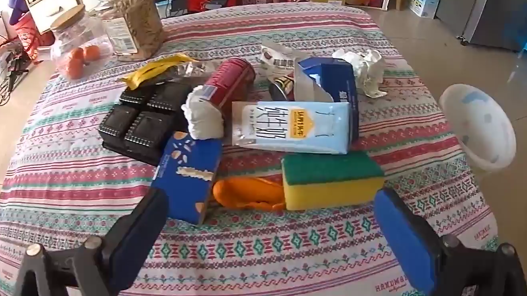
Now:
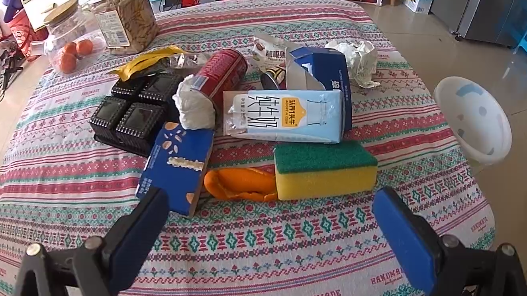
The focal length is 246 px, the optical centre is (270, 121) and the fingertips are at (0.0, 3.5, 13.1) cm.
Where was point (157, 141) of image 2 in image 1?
[166, 151]
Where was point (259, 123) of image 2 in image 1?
[267, 134]
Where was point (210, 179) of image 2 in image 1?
[219, 189]
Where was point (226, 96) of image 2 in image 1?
[235, 106]
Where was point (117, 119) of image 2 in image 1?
[126, 128]
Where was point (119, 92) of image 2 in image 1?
[127, 100]
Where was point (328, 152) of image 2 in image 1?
[336, 163]
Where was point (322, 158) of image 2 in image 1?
[330, 169]
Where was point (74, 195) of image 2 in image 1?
[82, 201]
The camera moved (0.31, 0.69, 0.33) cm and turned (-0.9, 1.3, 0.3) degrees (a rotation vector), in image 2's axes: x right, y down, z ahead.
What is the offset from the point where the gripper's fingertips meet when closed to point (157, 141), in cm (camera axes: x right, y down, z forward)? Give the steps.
Same point in image 1: (166, 151)
Lens distortion: small
With the camera's turn undone = (166, 151) rotated by (0.9, -1.3, -0.3) degrees = (160, 148)
Parallax in y = 148 - 141 = 7 px, too small to triangulate
Depth: about 23.2 cm
Right of the camera: about -11.6 cm
Down from the camera: about 2.1 cm
Offset = (right, down, depth) - fingertips = (-11.6, 2.1, 23.2) - (0.0, 3.5, 13.1) = (-11.6, -1.4, 10.1) cm
If I closed now, would that point be between the fingertips? no
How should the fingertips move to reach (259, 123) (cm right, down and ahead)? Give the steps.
Same point in image 1: (267, 134)
Lens distortion: small
With the camera's turn undone = (267, 134) rotated by (0.9, -1.3, -0.3) degrees = (261, 130)
Parallax in y = 130 - 123 = 7 px, too small to triangulate
Depth: about 23.4 cm
Right of the camera = (x - centre x) * depth / focal length = (259 - 270) * 23.4 / 246 = -1.0 cm
Down from the camera = (y - centre y) * depth / focal length = (123 - 121) * 23.4 / 246 = 0.2 cm
Offset = (right, down, depth) - fingertips = (-1.0, 0.2, 23.4) - (0.0, 3.5, 13.1) = (-1.0, -3.3, 10.3) cm
If I closed now, would that point be between the fingertips? no
